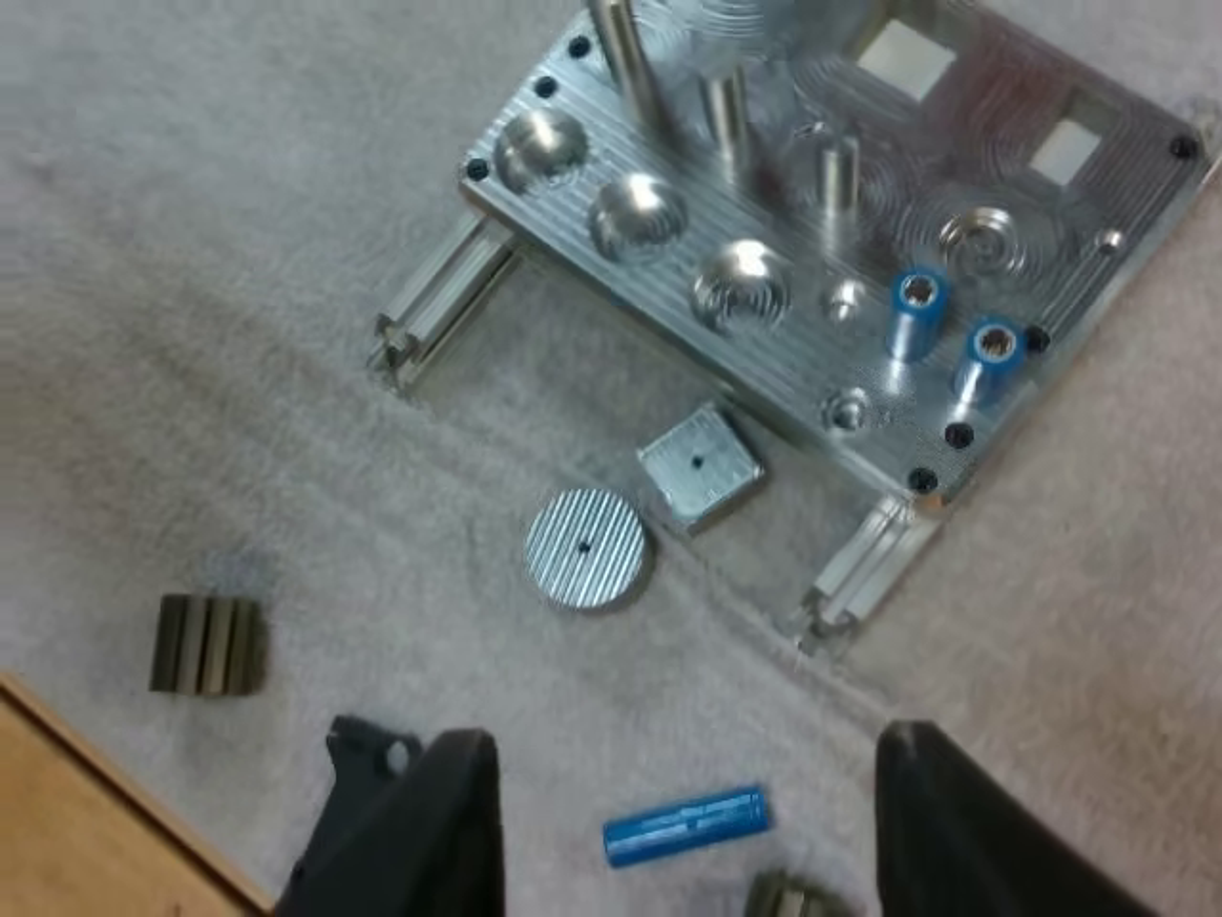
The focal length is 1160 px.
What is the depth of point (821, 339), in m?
0.45
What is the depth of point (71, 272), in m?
0.57
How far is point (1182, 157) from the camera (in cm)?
44.3
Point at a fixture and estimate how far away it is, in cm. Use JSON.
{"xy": [802, 268], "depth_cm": 45.6}
